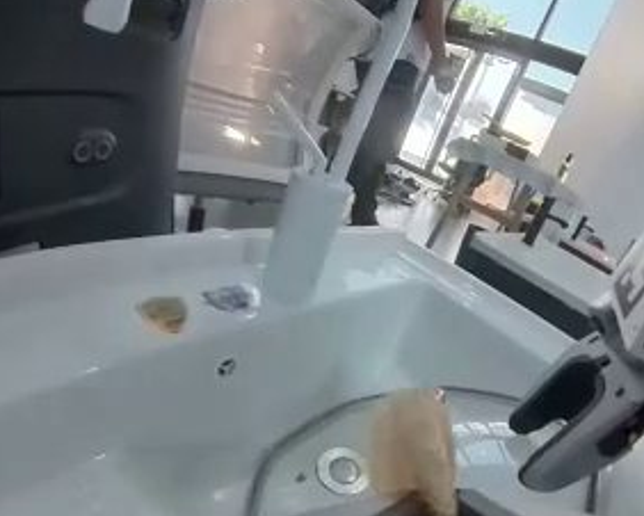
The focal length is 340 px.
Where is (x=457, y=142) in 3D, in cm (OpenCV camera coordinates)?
(69.8, -65.0, 173.9)

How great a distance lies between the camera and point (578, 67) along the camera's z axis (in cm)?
336.4

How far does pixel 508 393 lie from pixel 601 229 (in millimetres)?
4297

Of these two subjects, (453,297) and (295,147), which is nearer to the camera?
(453,297)

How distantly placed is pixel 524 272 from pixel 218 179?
770 millimetres

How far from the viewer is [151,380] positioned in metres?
0.231

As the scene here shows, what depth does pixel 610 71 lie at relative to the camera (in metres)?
2.957

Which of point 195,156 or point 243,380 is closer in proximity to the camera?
point 243,380

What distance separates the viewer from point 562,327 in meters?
0.674

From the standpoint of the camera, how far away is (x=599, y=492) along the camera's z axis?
15.2 centimetres

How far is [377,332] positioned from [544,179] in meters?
1.487

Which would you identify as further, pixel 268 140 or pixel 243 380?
pixel 268 140

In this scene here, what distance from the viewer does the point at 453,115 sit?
4.679 m

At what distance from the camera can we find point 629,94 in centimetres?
285.2

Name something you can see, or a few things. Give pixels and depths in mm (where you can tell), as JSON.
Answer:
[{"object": "sponge", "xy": [423, 471]}, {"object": "white faucet", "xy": [307, 238], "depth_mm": 305}]

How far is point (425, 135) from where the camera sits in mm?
4758

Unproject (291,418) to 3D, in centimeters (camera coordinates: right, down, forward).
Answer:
(-4.0, 16.9, 35.0)

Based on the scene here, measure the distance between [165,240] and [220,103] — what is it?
1.981 feet
